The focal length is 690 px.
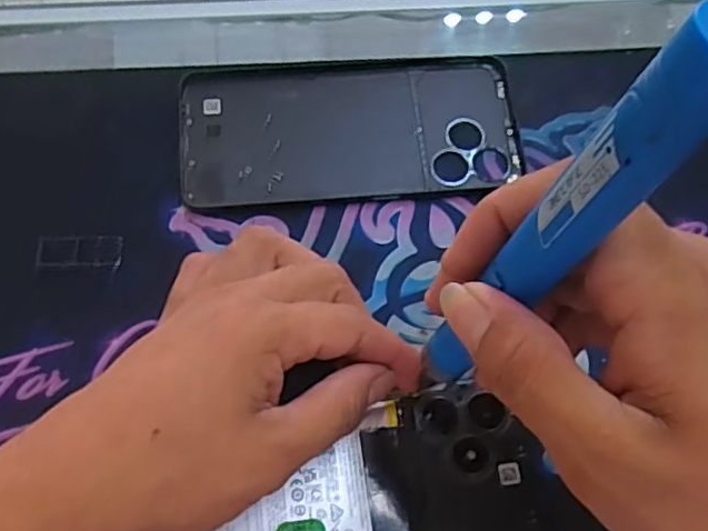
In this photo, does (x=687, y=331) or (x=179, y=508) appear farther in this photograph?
(x=179, y=508)

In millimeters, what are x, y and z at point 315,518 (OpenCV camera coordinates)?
(-16, 101, 273)

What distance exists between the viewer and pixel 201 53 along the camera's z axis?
0.377 meters

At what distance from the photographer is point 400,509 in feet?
0.918

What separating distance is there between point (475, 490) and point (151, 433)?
0.137m

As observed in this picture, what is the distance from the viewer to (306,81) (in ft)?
1.176

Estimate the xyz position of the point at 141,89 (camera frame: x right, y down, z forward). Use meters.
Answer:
(-0.104, -0.087, 0.340)

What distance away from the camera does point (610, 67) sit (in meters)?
0.365

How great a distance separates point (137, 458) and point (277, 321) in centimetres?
6.4

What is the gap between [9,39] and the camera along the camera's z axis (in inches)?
15.13

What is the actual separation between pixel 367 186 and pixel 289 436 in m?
0.144

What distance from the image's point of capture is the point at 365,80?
1.185 ft

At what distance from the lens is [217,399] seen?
224mm

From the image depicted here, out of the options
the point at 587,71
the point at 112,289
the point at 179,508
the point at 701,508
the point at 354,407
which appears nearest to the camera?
the point at 701,508

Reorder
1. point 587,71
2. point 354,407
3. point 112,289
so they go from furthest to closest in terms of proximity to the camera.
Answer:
point 587,71
point 112,289
point 354,407

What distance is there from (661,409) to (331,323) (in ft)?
0.397

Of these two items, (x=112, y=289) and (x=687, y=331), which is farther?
(x=112, y=289)

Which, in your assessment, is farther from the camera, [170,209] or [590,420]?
[170,209]

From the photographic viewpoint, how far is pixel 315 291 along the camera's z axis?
0.272 m

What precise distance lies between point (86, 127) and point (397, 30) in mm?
188

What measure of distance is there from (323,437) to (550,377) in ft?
0.311

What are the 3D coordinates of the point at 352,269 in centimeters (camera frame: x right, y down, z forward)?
(-0.1, 0.2, 32.3)

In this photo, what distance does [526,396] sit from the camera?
0.592 feet
